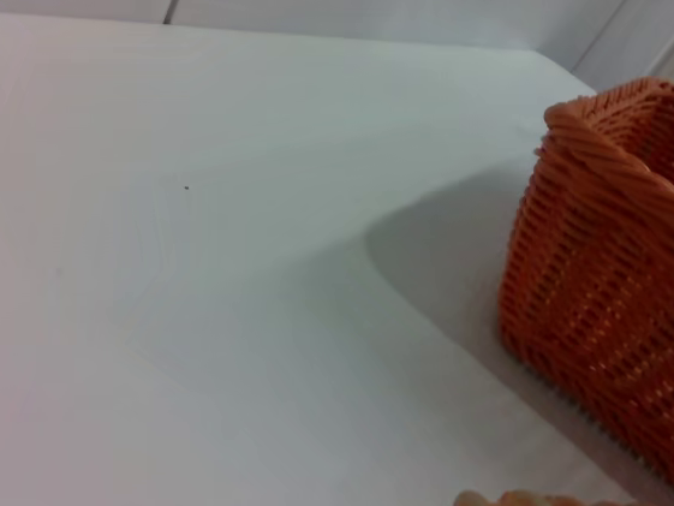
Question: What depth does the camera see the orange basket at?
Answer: The depth of the orange basket is 30.0 cm.

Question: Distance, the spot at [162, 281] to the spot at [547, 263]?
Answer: As the crow flies, the spot at [162, 281] to the spot at [547, 263] is 16.3 cm.

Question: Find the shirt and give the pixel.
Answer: I'd need a view that shows the shirt, and this one doesn't.

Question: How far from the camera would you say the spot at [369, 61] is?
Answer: From where the picture was taken, the spot at [369, 61] is about 59.0 cm away.

